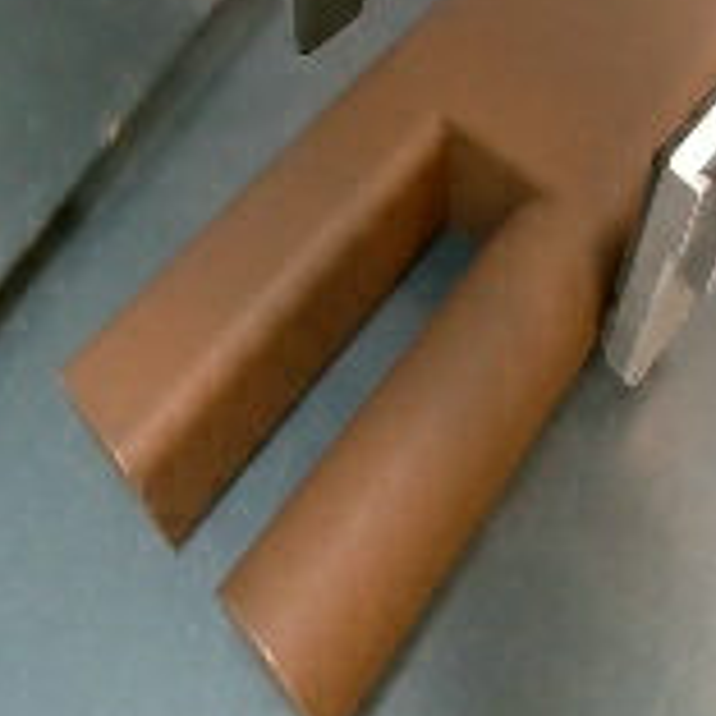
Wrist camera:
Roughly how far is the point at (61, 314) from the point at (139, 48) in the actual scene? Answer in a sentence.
Between the point at (61, 314) and the point at (139, 48), the distance is 0.052 metres.

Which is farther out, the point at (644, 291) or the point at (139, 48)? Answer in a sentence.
Of the point at (644, 291) and the point at (139, 48), the camera is farther from the point at (139, 48).

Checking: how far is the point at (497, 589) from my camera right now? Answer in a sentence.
The z-distance from the camera to the point at (497, 589) is 0.121 metres.

